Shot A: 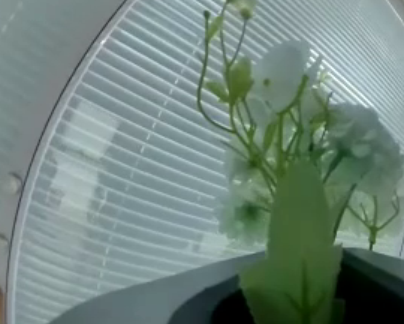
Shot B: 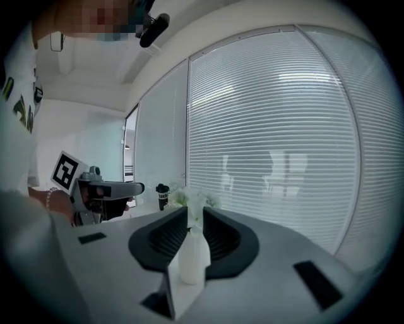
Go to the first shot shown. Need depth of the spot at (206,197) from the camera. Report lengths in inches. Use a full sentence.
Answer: Judging by eye, the spot at (206,197) is 19.1 inches from the camera.
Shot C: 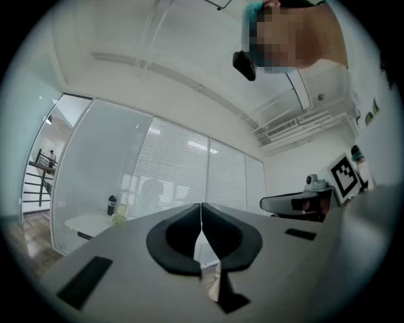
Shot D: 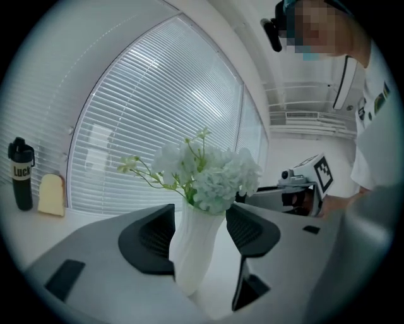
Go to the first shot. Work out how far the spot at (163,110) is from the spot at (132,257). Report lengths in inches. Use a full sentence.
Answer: In the real scene, the spot at (163,110) and the spot at (132,257) are separated by 11.0 inches, point to point.
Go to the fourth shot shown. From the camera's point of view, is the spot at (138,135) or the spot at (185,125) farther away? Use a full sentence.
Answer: In terms of distance to the camera, between the spot at (185,125) and the spot at (138,135) the larger belongs to the spot at (185,125).
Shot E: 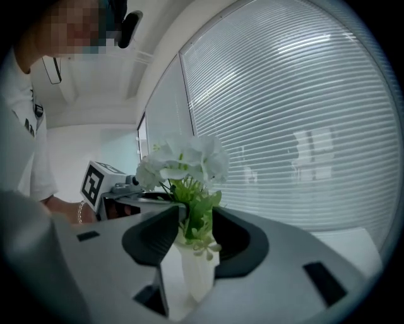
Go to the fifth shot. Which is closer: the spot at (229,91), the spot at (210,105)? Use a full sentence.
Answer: Comparing the spot at (229,91) and the spot at (210,105), the smaller distance from the camera belongs to the spot at (229,91).
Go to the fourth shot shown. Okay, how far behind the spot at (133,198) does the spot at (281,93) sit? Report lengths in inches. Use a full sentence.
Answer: The additional distance from the camera to the spot at (281,93), beyond the spot at (133,198), is 59.4 inches.
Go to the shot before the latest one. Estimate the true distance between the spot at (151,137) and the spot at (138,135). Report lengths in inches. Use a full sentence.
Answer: The spot at (151,137) and the spot at (138,135) are 2.6 inches apart.
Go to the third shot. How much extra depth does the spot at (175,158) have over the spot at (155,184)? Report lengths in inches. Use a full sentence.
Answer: Relative to the spot at (155,184), the spot at (175,158) is further back by 10.6 inches.
